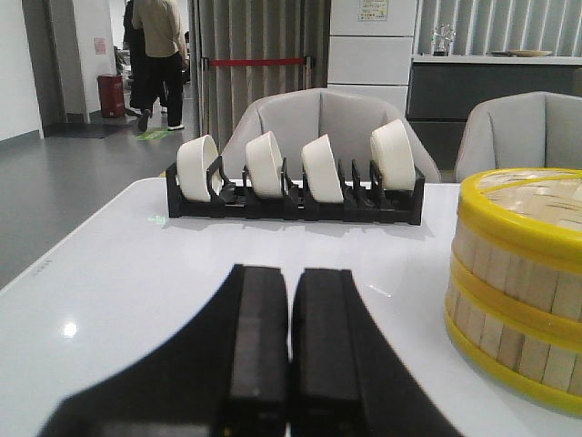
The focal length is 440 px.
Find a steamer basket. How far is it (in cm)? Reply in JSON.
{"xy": [514, 295], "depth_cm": 35.5}
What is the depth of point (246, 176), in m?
0.77
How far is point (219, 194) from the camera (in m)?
0.74
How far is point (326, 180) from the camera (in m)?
0.69
